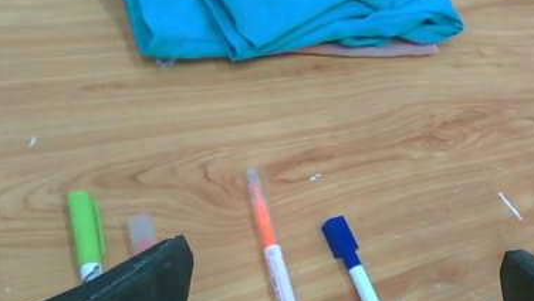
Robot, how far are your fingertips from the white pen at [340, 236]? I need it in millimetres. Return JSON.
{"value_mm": 186}
